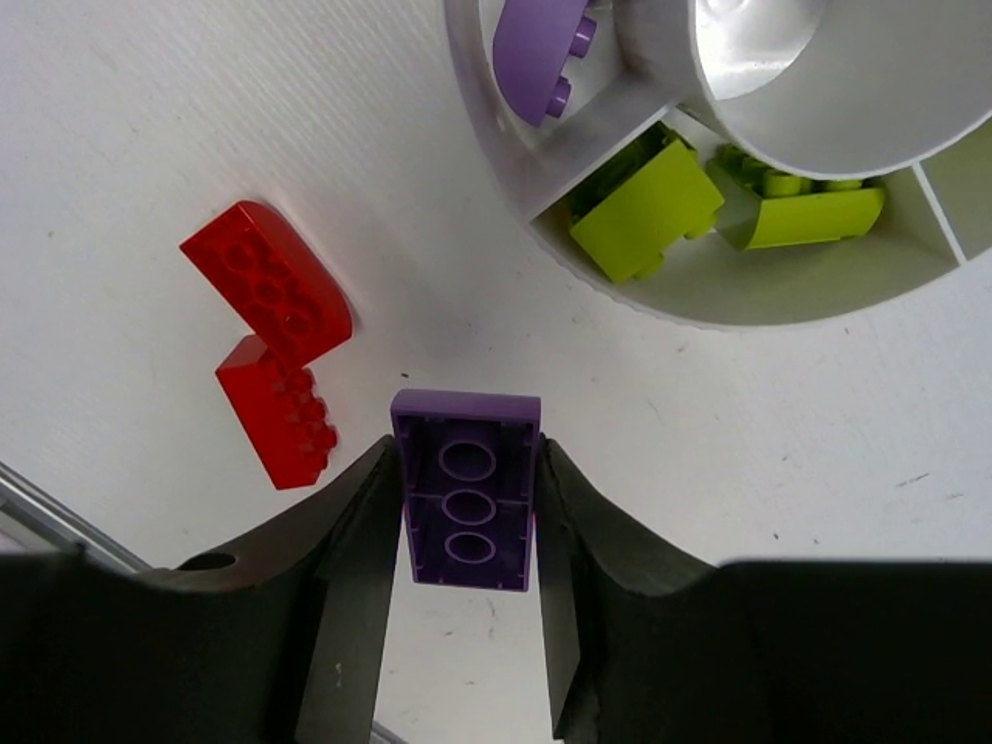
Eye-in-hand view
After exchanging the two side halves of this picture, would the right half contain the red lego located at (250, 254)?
Yes.
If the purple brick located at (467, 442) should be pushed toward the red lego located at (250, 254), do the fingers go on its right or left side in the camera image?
Right.
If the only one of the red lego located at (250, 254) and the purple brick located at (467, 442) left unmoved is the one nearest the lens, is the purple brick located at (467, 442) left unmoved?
Yes.
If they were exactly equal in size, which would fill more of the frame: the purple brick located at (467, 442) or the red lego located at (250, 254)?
The purple brick.
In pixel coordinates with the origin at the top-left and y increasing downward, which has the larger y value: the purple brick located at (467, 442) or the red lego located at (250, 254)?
The purple brick.
